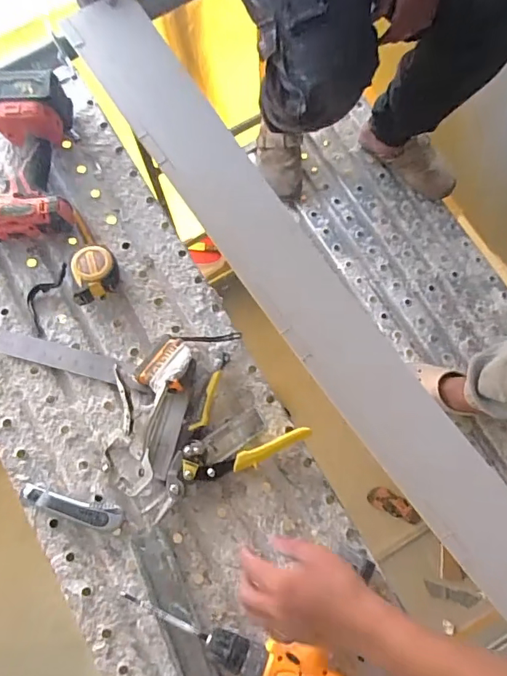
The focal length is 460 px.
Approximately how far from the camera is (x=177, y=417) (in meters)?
0.63

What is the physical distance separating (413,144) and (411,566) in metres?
1.77

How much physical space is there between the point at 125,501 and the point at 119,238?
1.272 ft

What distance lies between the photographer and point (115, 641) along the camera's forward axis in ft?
1.86

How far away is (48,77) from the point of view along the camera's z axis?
0.69m

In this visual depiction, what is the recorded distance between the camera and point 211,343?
665 millimetres

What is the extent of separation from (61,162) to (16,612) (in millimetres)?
2110

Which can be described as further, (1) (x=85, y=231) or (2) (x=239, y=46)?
(2) (x=239, y=46)

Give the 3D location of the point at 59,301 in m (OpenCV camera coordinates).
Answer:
(-0.288, -0.052, 0.690)

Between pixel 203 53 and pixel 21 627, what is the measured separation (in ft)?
7.72

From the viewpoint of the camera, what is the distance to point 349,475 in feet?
7.00

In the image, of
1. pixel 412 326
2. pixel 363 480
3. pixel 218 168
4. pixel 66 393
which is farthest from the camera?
pixel 363 480

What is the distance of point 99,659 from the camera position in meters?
0.56

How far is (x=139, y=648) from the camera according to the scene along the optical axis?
1.865 feet

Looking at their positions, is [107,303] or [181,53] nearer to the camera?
[107,303]

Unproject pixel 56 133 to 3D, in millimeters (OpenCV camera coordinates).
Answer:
(-299, -307, 727)

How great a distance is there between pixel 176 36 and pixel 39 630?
7.697ft

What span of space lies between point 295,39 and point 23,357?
62.6cm

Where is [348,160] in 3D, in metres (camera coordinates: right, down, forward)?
(0.241, -0.443, 1.221)

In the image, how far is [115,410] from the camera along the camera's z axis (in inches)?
25.43

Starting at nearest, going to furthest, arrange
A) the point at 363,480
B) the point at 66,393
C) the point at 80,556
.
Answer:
the point at 80,556 < the point at 66,393 < the point at 363,480

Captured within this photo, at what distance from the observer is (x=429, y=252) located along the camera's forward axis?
1.15 meters

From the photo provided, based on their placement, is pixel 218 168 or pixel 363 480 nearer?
pixel 218 168
